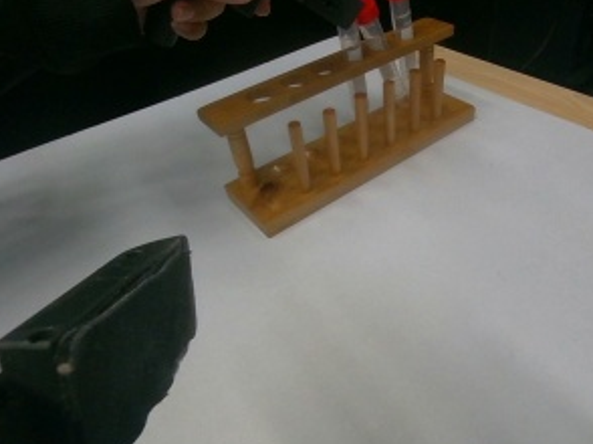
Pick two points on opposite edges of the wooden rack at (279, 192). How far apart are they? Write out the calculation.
Actual size ≈ 19.3 cm
Edges: (238, 170), (441, 87)
Size in pixels = √((441 − 238)² + (170 − 87)²) = 219 px
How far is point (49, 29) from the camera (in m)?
0.263
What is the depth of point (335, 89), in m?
0.506
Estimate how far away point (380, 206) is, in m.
0.352
